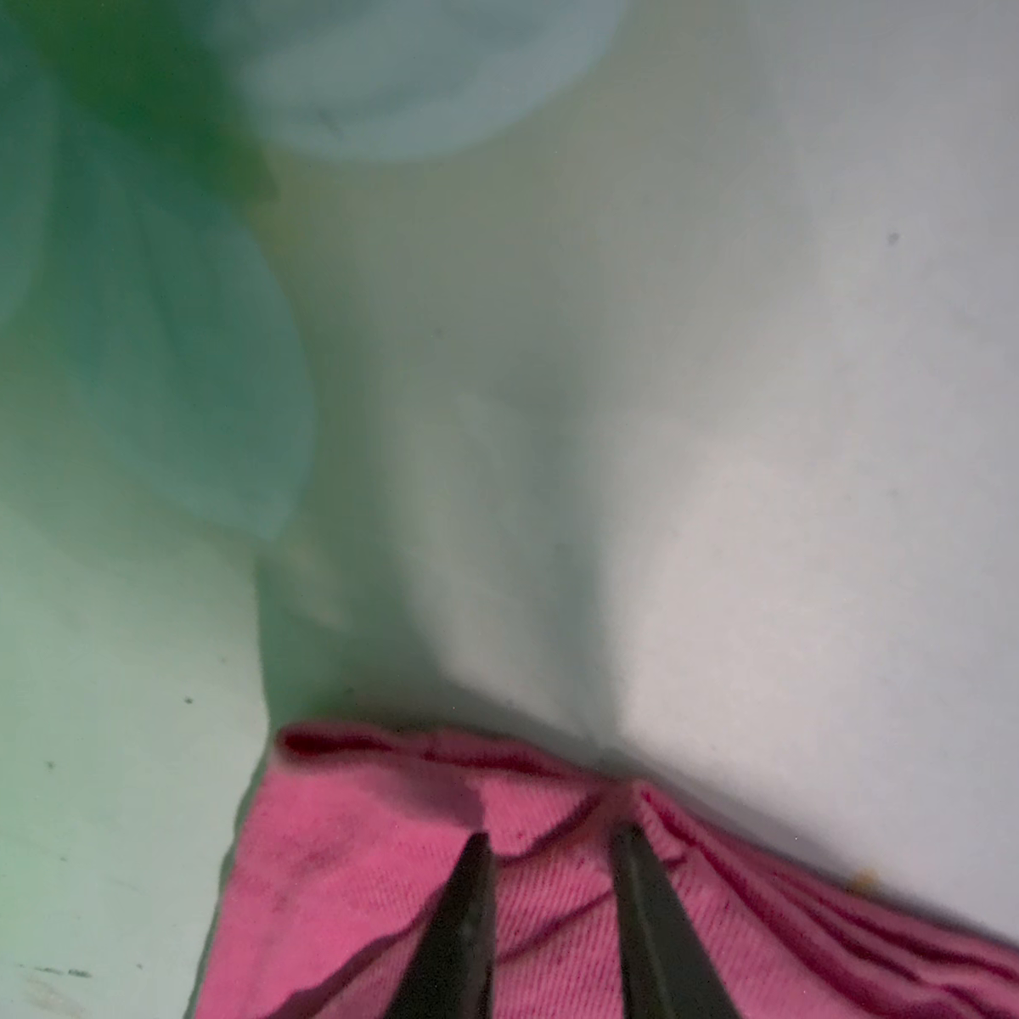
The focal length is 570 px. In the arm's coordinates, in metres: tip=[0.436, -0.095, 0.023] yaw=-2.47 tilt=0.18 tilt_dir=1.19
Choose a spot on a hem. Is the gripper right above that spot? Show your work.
Hem: pixel (352, 883)
Where the gripper would land: (541, 826)
Offset right in the picture ≈ -0.038 m
Offset up in the picture ≈ -0.025 m
Picture right, in the arm's axes = (cos(yaw), sin(yaw)) = (cos(-2.47), sin(-2.47)) = (-0.783, -0.622)
Picture up, in the arm's axes = (-sin(yaw), cos(yaw)) = (0.622, -0.783)
Move = offset right × picture right + offset up × picture up = -0.038 × (-0.783, -0.622) + (-0.025) × (0.622, -0.783) = (0.014, 0.043) m
Goal = tip + move = (0.436, -0.095) + (0.014, 0.043) = (0.450, -0.052) m
Length of the move = √(0.014² + 0.043²) = 0.045 m
Lined up (within 0.02 m)? 0.045 ≥ 0.02, so no
